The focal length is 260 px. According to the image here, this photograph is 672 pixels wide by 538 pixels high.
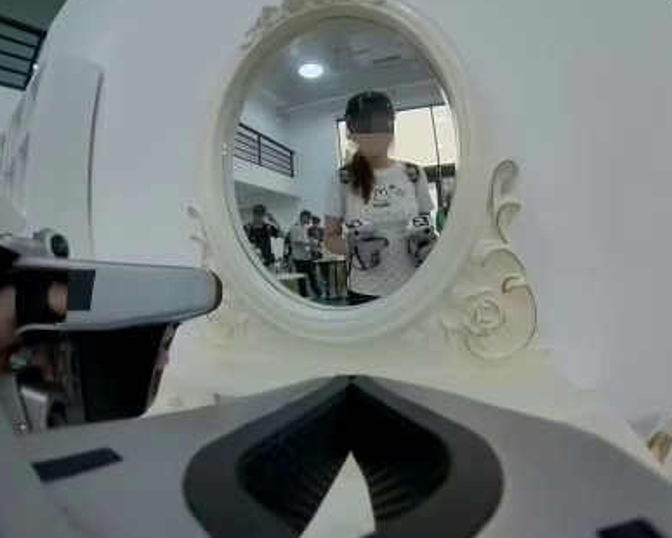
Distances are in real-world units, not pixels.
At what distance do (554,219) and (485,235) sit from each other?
113 millimetres

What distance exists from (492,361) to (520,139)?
13.46 inches

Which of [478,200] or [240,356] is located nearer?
[478,200]

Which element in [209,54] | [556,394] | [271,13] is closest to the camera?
[556,394]

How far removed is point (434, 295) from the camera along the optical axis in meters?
0.37

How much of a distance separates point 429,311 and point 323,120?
392mm

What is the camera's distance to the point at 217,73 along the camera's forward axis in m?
0.45

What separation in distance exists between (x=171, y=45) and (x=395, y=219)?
0.73m

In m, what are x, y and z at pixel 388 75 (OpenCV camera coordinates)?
(0.089, -0.340, 0.386)

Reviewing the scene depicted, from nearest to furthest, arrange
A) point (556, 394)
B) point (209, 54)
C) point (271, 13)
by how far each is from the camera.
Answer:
point (556, 394), point (271, 13), point (209, 54)

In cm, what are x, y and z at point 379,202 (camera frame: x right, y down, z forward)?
(7.4, -11.4, 43.4)

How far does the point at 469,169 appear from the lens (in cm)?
32.9

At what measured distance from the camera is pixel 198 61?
1.526 feet

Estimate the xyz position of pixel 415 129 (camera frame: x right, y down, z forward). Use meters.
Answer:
(0.131, -0.229, 0.384)

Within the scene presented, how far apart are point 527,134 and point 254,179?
0.50 meters

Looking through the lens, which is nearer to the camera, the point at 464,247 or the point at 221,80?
the point at 464,247

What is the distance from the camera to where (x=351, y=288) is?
1.504ft

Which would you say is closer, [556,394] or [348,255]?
[556,394]

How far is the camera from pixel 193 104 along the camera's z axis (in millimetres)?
482

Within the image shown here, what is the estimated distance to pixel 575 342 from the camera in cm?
32.1

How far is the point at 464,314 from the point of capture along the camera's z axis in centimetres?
36.8

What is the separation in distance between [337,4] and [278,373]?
2.241 feet

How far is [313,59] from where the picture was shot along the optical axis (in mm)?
426
